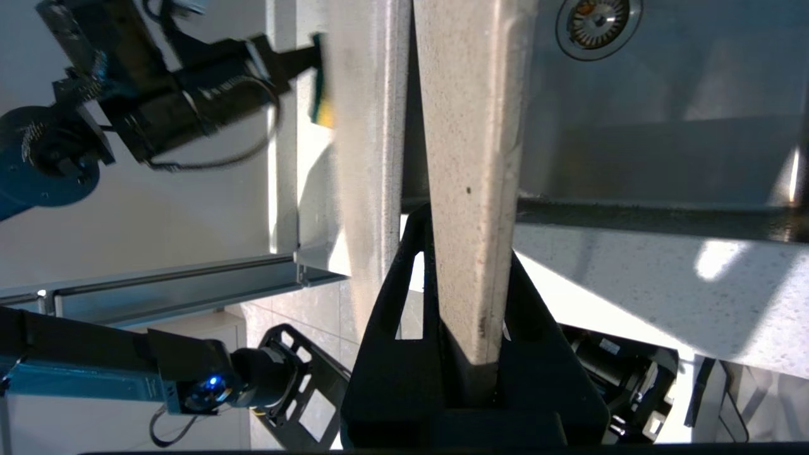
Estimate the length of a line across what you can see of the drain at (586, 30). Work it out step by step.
Real size ≈ 10.4 cm
Edge pixels: (556, 30), (634, 30)
Size in pixels = 634 - 556 = 78 px
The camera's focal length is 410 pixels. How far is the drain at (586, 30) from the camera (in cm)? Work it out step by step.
Distance = focal length * real size / size in pixels = 410 * 10.4 / 78 = 54.7 cm
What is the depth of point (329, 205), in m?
0.663
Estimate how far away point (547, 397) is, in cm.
7.1
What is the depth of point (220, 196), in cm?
65.7
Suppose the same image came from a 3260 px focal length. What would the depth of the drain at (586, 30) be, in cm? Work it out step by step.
Distance = focal length * real size / size in pixels = 3260 * 10.4 / 78 = 434.7 cm
